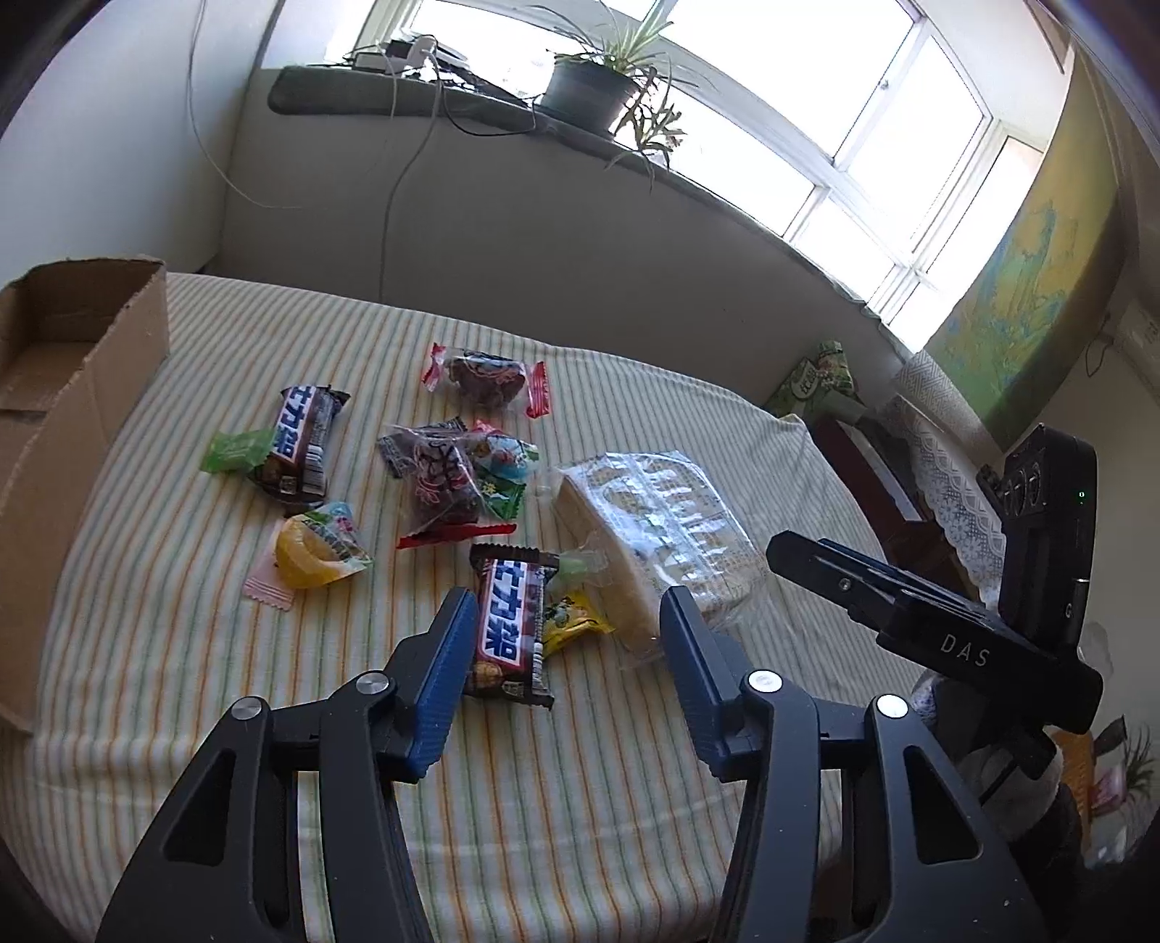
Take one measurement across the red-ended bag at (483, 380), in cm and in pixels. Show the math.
Physical size ≈ 8.0 cm
Edge pixels: (424, 370), (548, 391)
Apparent size = √((548 − 424)² + (391 − 370)²) = 126 px
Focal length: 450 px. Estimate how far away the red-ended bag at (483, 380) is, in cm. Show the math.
Distance = focal length × physical size ÷ apparent size = 450 × 8.0 ÷ 126 = 28.6 cm
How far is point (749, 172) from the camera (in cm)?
123.0
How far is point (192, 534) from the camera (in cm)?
14.3
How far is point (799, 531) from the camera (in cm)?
34.4
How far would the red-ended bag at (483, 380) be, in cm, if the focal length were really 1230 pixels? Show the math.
Distance = focal length × physical size ÷ apparent size = 1230 × 8.0 ÷ 126 = 78.1 cm
